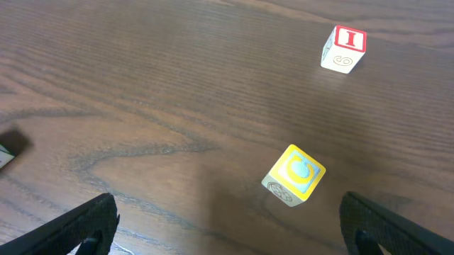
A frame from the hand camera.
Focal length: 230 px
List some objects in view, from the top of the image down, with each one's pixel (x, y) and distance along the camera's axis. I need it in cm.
- red and white block: [345, 47], 21.1 cm
- yellow letter block: [296, 174], 15.6 cm

